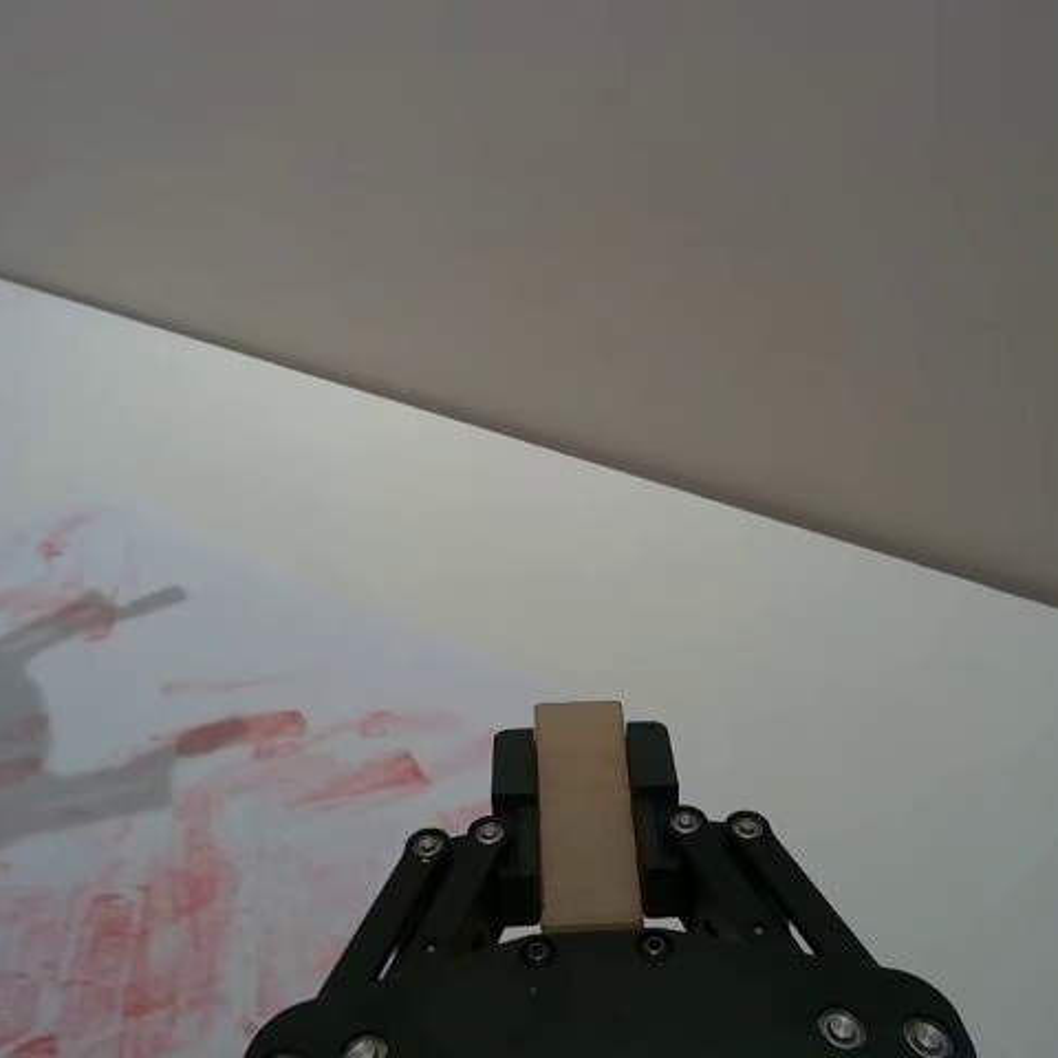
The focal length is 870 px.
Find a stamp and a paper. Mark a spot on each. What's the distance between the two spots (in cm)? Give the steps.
Stamp: pixel (587, 814), depth: about 14.7 cm
Paper: pixel (100, 884), depth: about 24.4 cm
Difference across the image: about 14.6 cm
Depth difference = 24.4 - 14.7 = 9.7 cm
Distance = sqrt(difference across the image^2 + depth difference^2) = sqrt(14.6^2 + 9.7^2) = 17.5 cm
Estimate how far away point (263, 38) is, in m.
0.440
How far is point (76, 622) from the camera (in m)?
0.335
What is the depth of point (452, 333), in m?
0.459
